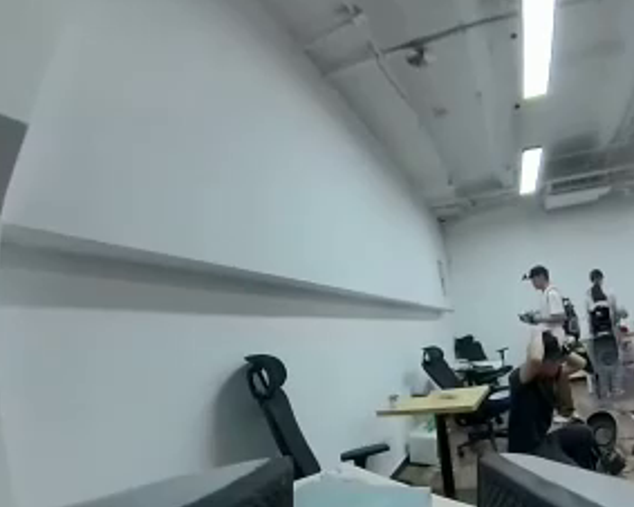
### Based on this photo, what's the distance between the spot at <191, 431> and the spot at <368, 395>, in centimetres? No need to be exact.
Approximately 154 cm.

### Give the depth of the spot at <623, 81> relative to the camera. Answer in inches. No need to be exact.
99 in.

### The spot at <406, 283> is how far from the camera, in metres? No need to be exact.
Around 3.18 m.

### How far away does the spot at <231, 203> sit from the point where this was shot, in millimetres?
It's about 1335 mm away.

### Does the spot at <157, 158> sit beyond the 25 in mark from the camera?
yes

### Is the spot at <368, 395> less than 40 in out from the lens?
no

